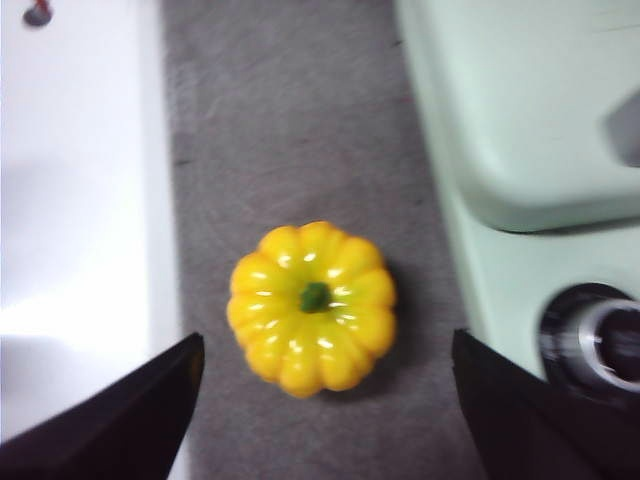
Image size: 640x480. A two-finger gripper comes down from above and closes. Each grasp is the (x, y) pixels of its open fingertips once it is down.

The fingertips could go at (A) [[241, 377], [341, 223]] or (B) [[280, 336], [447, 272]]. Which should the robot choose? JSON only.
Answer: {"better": "A", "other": "finger_hits_object"}

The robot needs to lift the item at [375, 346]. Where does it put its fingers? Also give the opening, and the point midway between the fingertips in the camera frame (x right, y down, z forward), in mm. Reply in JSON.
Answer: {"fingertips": [[233, 351], [395, 264]], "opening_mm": 90, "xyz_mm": [-6, 34, 222]}

